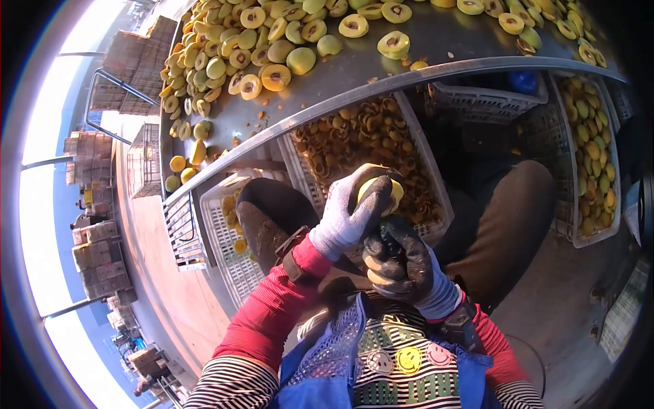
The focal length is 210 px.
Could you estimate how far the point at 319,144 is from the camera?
1.926ft

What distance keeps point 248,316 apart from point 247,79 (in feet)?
1.551

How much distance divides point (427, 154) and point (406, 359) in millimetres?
394

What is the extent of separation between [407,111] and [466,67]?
212 millimetres

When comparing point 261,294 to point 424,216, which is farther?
point 424,216

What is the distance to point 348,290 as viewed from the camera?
0.372 metres

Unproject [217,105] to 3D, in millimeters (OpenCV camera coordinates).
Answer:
(-339, -299, 470)

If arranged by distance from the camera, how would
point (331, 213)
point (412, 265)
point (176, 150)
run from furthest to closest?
point (176, 150)
point (331, 213)
point (412, 265)

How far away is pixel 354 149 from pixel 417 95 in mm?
355

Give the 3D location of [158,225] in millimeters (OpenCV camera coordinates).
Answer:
(-1736, 146, 1487)

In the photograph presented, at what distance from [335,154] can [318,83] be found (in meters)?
0.261

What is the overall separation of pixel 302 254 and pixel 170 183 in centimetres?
57.5

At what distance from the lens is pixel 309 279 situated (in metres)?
0.280

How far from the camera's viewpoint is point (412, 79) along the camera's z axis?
0.249 m

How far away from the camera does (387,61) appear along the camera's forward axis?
1.034 ft

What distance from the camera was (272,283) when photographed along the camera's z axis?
277 millimetres

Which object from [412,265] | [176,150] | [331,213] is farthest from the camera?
[176,150]

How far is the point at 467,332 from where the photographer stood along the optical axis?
0.184m

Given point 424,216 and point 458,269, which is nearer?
point 458,269

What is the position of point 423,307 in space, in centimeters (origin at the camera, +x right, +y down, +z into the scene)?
(12.0, 13.4, 24.8)

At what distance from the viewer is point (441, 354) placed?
0.175 meters

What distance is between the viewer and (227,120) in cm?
45.3

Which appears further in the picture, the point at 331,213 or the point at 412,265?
the point at 331,213
